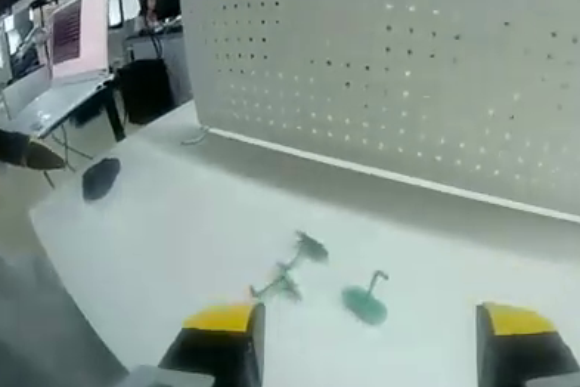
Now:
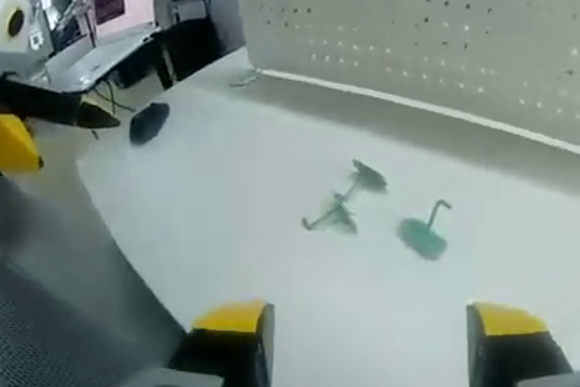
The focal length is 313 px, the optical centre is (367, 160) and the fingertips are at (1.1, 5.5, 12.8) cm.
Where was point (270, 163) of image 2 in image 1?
[218, 230]
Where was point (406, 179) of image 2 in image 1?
[346, 248]
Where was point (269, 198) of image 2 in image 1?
[217, 266]
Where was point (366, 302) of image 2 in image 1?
[314, 366]
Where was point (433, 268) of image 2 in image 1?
[375, 333]
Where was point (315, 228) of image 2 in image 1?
[262, 296]
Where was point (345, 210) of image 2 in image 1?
[290, 279]
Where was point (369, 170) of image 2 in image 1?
[311, 240]
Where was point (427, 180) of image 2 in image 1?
[365, 249]
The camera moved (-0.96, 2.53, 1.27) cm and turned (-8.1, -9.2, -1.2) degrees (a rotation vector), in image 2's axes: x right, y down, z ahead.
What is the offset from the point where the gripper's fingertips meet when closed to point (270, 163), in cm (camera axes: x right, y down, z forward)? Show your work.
Match in image 1: (218, 230)
Lens distortion: too large to triangulate
Estimated depth ≈ 35.2 cm
Right of the camera ≈ -11.2 cm
Down from the camera ≈ 0.3 cm
From the fingertips = (right, down, depth) - fingertips = (-11.2, 0.3, 35.2) - (1.1, 5.5, 12.8) = (-12.3, -5.2, 22.4) cm
Between the fingers? no
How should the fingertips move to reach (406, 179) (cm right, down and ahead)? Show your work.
Match in image 1: (346, 248)
Lens distortion: too large to triangulate
Estimated depth ≈ 32.1 cm
Right of the camera = (x - centre x) × depth / focal length = (406 - 367) × 32.1 / 313 = 4.0 cm
Down from the camera = (y - centre y) × depth / focal length = (179 - 160) × 32.1 / 313 = 1.9 cm
From the fingertips = (right, down, depth) - fingertips = (4.0, 1.9, 32.1) - (1.1, 5.5, 12.8) = (2.9, -3.6, 19.3) cm
Between the fingers? no
